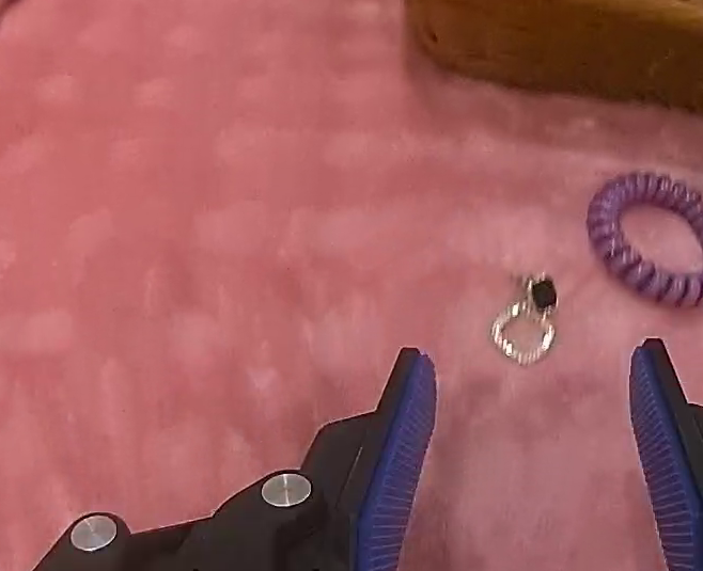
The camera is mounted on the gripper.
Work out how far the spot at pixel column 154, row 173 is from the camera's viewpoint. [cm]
Approx. 18.8 centimetres.
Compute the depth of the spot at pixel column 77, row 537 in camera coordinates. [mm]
Approx. 82 millimetres.
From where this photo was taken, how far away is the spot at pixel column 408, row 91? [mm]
Approx. 225 millimetres.
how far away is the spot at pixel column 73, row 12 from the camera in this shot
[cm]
Approx. 23.8 centimetres.
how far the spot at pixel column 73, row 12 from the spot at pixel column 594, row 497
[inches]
Approx. 10.0 inches.
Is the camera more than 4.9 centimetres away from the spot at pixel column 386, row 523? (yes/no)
Yes.
